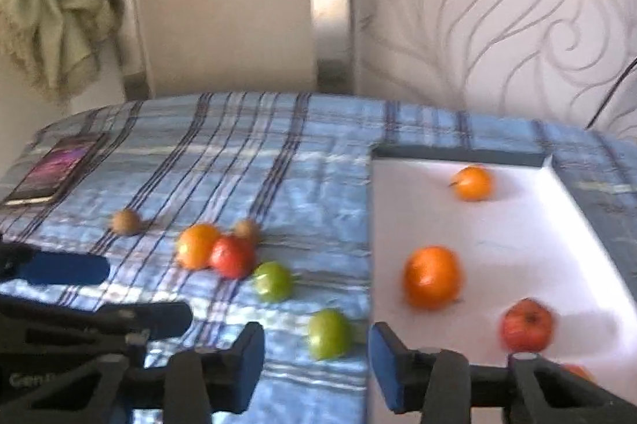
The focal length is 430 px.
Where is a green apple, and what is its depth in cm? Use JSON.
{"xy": [327, 329], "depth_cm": 23.7}
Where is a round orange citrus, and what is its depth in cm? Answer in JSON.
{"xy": [433, 277], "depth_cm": 24.5}
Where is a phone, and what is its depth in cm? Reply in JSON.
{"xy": [54, 172], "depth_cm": 43.8}
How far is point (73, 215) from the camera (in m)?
0.38
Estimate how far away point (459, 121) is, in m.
0.48
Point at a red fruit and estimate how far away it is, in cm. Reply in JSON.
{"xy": [527, 326], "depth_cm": 20.9}
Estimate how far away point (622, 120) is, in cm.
56.2
